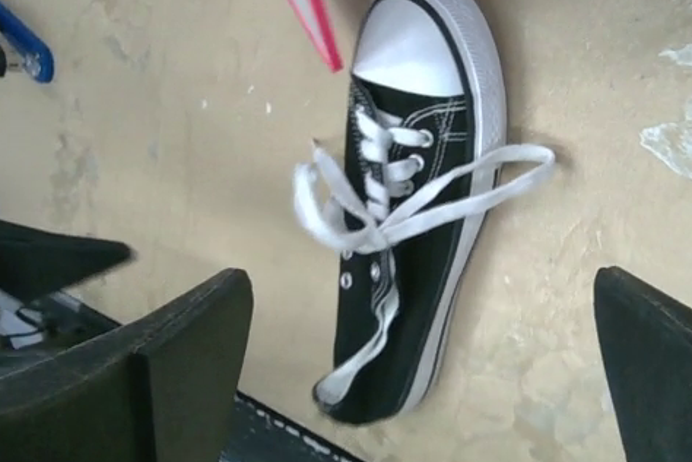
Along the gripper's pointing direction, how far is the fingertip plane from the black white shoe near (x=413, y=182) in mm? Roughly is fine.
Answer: approximately 132 millimetres
